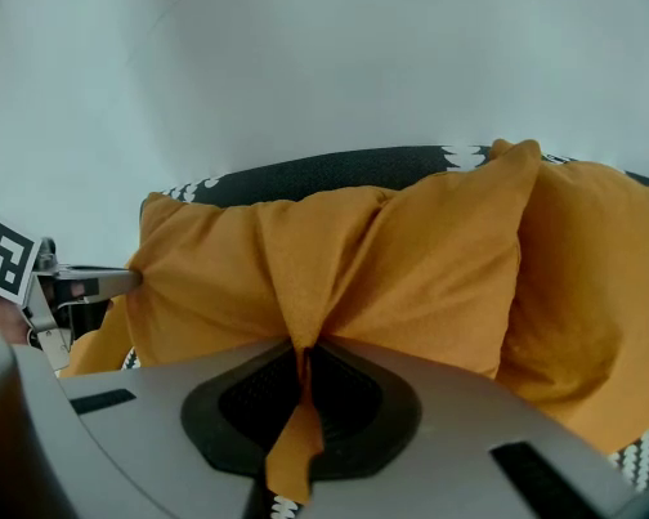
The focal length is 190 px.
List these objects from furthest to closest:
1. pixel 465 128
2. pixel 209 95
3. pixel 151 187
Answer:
1. pixel 151 187
2. pixel 209 95
3. pixel 465 128

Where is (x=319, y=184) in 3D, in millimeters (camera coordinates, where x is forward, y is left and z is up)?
(211, 5, 85)

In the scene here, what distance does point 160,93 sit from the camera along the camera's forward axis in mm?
187

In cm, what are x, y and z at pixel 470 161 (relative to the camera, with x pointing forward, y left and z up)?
(15.3, -14.7, 9.2)

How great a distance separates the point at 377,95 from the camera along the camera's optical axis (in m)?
0.153

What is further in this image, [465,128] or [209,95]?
[209,95]

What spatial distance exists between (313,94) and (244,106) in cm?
9.9

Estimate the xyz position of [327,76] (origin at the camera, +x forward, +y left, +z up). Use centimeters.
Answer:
(14.9, -0.6, 18.7)

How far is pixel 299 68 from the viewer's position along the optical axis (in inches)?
5.80

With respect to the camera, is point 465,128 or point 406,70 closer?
point 406,70

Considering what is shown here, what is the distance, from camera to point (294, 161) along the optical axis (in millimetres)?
233

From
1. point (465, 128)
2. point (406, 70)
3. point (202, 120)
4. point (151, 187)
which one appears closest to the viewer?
point (406, 70)

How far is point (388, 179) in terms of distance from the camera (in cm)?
18.3

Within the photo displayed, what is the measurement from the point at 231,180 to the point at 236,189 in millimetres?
25

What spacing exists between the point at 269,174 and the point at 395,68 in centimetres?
19.6

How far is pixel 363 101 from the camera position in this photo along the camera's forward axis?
0.161 metres

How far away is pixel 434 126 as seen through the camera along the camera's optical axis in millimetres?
159

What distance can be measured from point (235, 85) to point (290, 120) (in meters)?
0.090

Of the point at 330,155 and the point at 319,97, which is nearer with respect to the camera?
the point at 319,97

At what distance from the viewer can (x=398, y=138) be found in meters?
0.180

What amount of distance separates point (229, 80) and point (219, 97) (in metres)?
0.032

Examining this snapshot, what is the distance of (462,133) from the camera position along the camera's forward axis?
6.03 inches

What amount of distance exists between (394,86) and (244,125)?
19.8 centimetres
